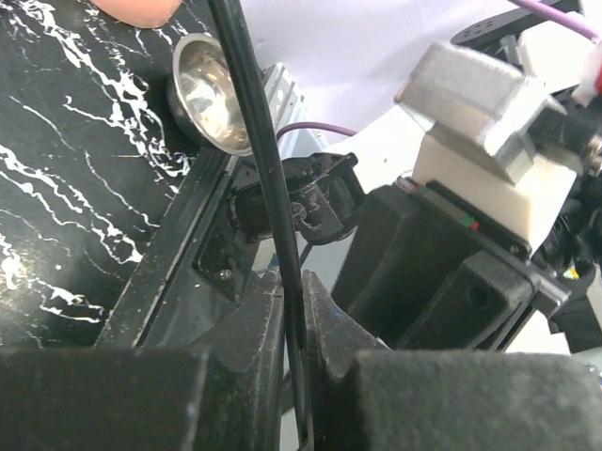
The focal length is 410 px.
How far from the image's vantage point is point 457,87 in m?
0.123

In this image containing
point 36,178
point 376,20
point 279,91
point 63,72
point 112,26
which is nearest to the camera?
point 36,178

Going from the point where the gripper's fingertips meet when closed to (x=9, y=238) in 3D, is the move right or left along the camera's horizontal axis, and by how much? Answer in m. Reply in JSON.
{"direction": "left", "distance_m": 0.190}

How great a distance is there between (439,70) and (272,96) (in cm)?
49.8

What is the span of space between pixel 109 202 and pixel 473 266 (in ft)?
0.964

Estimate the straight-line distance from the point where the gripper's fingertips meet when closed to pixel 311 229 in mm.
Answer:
244

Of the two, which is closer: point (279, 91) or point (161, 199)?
point (161, 199)

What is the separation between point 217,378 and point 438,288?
133 millimetres

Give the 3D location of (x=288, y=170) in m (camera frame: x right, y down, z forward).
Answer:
(-0.012, -0.053, 0.394)

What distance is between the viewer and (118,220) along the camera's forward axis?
1.110ft

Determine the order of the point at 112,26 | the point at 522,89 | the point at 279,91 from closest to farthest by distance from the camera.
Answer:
the point at 522,89 → the point at 112,26 → the point at 279,91

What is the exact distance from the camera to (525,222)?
0.145 meters

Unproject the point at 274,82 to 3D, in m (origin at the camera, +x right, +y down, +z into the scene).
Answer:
(-0.040, -0.215, 0.612)

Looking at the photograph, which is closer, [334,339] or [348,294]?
[334,339]

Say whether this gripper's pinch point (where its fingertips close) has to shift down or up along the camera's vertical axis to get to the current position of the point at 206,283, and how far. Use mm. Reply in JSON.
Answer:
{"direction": "down", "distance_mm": 39}

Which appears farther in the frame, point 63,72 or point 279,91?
point 279,91

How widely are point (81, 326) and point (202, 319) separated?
0.121 meters

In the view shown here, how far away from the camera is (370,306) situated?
17.8 centimetres

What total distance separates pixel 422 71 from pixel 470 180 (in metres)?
0.047

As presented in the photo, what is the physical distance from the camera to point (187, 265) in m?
0.393

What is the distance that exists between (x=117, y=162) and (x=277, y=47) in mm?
358

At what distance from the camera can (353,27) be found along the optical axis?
1.866 ft

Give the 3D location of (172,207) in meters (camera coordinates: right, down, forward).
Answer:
(-0.124, -0.018, 0.394)

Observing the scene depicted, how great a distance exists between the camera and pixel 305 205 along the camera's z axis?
14.99 inches

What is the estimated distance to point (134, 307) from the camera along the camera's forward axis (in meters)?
0.335

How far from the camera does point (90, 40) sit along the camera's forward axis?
357mm

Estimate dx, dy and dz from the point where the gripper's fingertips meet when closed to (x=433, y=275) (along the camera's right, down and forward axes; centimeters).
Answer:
(5.6, 0.1, 1.5)
